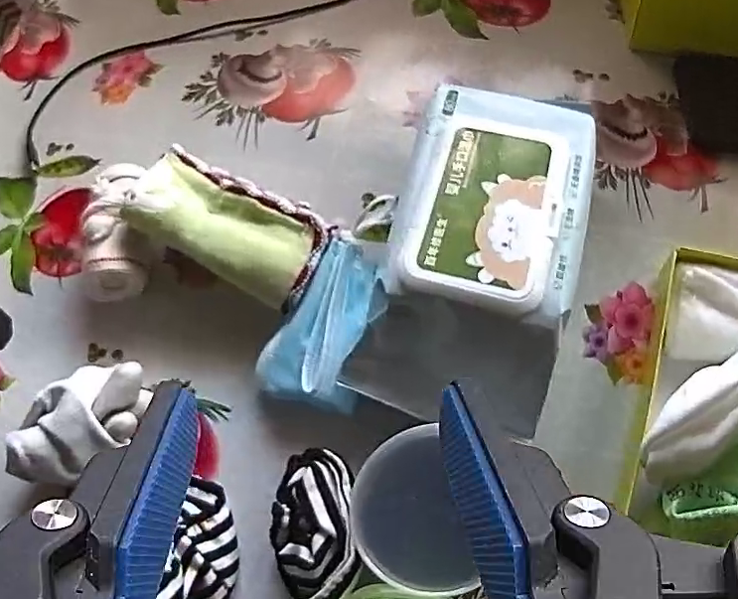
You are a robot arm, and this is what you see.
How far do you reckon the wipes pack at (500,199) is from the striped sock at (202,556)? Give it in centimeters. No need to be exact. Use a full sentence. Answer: From the wipes pack at (500,199) to the striped sock at (202,556) it is 22cm.
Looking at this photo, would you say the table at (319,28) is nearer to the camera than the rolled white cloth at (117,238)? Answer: No
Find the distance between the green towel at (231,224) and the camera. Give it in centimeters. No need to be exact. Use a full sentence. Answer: The green towel at (231,224) lies at roughly 32cm from the camera.
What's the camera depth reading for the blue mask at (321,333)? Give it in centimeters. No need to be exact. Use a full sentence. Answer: In this image, the depth of the blue mask at (321,333) is roughly 30cm.
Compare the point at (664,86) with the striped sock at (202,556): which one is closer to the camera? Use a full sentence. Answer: Weighing the point at (664,86) against the striped sock at (202,556) for camera distance, the nearer is the striped sock at (202,556).
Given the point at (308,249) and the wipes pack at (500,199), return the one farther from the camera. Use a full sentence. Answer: Out of the point at (308,249) and the wipes pack at (500,199), the one further from the camera is the point at (308,249).
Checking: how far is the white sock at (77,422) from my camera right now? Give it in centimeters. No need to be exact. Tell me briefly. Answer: The white sock at (77,422) sits 27cm from the camera.
